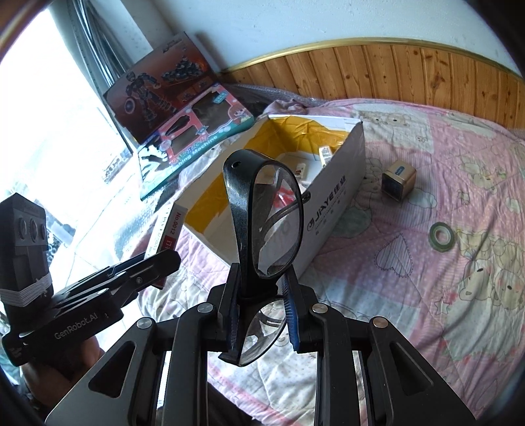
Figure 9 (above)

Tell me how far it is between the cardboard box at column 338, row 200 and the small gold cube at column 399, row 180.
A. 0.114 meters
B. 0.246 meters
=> A
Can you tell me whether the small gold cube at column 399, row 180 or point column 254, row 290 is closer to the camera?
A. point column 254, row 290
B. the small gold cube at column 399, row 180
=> A
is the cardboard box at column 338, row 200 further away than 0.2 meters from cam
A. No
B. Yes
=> B
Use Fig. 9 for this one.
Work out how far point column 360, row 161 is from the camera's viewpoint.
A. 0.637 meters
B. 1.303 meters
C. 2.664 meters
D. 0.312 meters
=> D
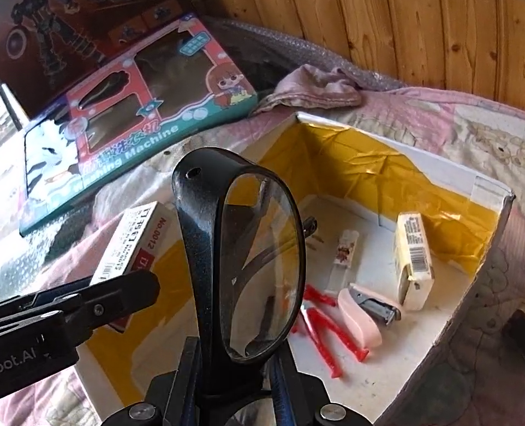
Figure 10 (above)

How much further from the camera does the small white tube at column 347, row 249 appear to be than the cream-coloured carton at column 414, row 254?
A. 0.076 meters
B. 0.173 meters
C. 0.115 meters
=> A
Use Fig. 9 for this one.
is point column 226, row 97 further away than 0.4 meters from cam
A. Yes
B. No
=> A
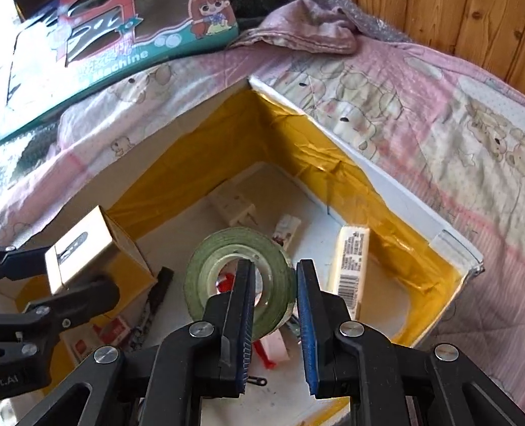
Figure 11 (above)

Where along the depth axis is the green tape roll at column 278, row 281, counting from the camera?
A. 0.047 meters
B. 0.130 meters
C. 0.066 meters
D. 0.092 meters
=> B
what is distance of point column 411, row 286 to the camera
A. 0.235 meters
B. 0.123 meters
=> A
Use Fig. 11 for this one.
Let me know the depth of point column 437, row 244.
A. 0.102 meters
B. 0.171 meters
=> B
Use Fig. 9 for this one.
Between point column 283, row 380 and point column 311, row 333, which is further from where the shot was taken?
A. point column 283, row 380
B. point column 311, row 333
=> A
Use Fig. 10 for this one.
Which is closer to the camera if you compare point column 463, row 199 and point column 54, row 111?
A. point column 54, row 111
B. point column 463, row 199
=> B
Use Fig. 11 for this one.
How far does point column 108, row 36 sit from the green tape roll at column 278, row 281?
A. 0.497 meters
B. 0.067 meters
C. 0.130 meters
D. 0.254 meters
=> A
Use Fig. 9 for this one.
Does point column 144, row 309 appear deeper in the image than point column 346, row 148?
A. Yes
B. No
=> A
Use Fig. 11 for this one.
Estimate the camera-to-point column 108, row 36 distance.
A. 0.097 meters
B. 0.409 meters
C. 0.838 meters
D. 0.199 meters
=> B
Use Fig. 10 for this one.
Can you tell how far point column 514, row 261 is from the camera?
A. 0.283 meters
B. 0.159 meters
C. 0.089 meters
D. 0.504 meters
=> A
